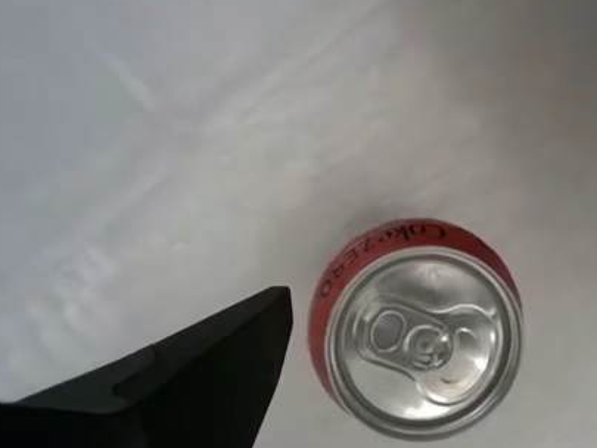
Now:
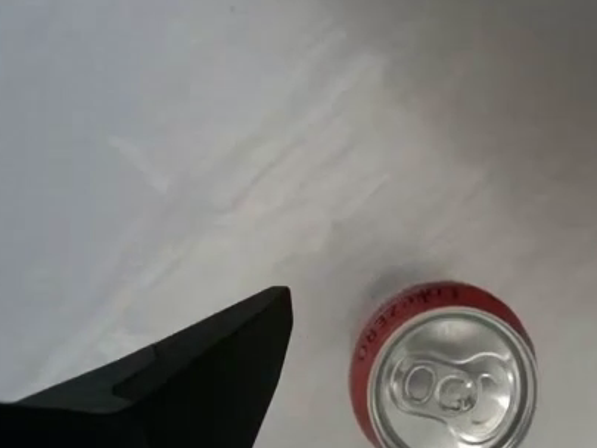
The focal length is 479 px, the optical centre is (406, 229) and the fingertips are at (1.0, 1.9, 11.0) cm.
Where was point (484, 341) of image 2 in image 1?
[467, 291]
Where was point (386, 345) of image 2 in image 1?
[354, 282]
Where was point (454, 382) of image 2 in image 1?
[428, 333]
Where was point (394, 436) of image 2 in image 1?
[351, 386]
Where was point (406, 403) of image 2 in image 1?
[369, 350]
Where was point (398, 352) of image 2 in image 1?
[366, 292]
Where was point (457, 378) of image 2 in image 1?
[431, 329]
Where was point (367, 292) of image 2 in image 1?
[345, 231]
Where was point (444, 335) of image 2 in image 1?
[422, 279]
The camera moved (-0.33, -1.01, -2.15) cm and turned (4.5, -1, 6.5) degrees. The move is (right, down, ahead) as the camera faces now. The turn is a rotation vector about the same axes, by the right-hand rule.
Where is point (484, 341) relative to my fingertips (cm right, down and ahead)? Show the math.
Match in image 1: (467, 291)
Lens distortion: small
With the camera's turn undone = (467, 291) rotated by (-4.5, 1, -6.5) degrees = (485, 322)
Disparity in y = 322 - 341 = -19 px
Pixels from centre = 322 - 229 = 93 px
Depth = (focal length * move down - pixels from centre * move ahead) / disparity = (479 * (-1.01) - 93 * (-2.15)) / (-19) = (-483.79 - (-199.95)) / (-19) = -283.84 / (-19) = 14.9 cm
Right of the camera = (x - centre x) * depth / focal length = (484 - 406) * 14.9 / 479 = 2.4 cm
Down from the camera = (y - centre y) * depth / focal length = (341 - 229) * 14.9 / 479 = 3.5 cm
From the fingertips = (right, down, depth) - fingertips = (2.4, 3.5, 14.9) - (1.0, 1.9, 11.0) = (1.4, 1.6, 3.9) cm
If I closed now, would that point be between the fingertips? no
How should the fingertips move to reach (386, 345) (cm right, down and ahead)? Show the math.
Match in image 1: (354, 282)
Lens distortion: small
With the camera's turn undone = (354, 282) rotated by (-4.5, 1, -6.5) degrees = (370, 325)
Disparity in y = 325 - 345 = -20 px
Pixels from centre = 325 - 229 = 96 px
Depth = (focal length * move down - pixels from centre * move ahead) / disparity = (479 * (-1.01) - 96 * (-2.15)) / (-20) = (-483.79 - (-206.4)) / (-20) = -277.39 / (-20) = 13.9 cm
Right of the camera = (x - centre x) * depth / focal length = (386 - 406) * 13.9 / 479 = -0.6 cm
Down from the camera = (y - centre y) * depth / focal length = (345 - 229) * 13.9 / 479 = 3.4 cm
From the fingertips = (right, down, depth) - fingertips = (-0.6, 3.4, 13.9) - (1.0, 1.9, 11.0) = (-1.6, 1.5, 2.9) cm
If I closed now, would that point be between the fingertips? no
